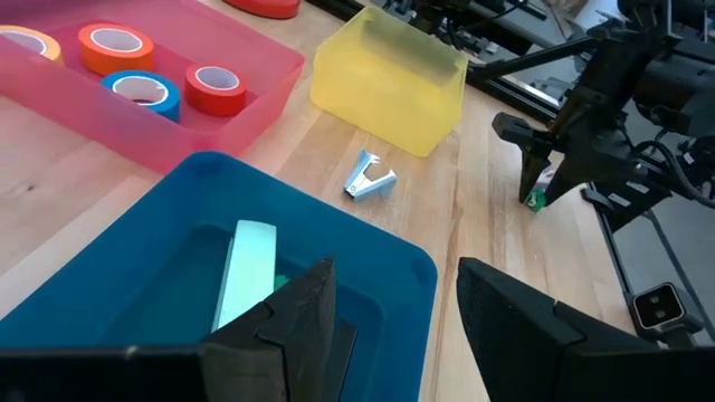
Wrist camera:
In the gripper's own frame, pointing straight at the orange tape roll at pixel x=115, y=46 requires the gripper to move up.
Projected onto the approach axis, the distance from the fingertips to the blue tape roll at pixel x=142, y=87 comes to 25.4 cm.
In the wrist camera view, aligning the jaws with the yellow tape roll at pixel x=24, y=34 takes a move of 30.6 cm left and 8.9 cm up.
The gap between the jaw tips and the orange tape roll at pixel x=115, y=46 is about 41.0 cm.
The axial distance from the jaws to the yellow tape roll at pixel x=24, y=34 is 25.0 cm.
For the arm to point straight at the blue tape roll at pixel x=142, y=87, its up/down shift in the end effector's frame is 4.4 cm up.
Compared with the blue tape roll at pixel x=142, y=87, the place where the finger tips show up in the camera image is lower.
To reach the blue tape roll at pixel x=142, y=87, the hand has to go left.
